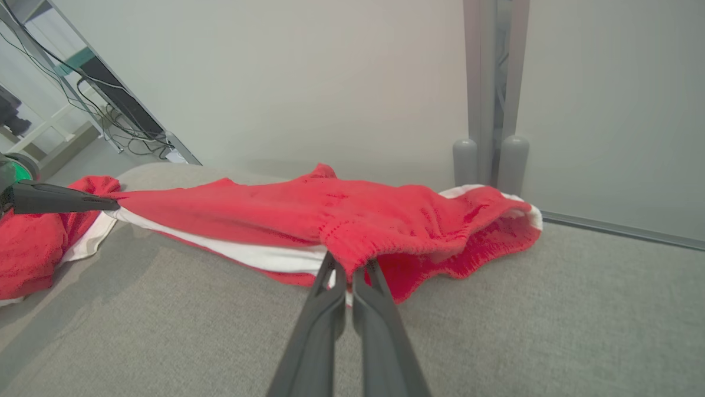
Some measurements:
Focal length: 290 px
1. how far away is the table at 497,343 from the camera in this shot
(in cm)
18.6 centimetres
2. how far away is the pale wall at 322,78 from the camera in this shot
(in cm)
53.3 centimetres
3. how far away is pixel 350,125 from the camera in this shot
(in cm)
59.9 centimetres
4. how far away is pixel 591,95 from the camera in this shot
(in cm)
38.0 centimetres
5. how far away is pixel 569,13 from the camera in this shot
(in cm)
32.5 centimetres
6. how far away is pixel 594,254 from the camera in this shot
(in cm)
21.7 centimetres
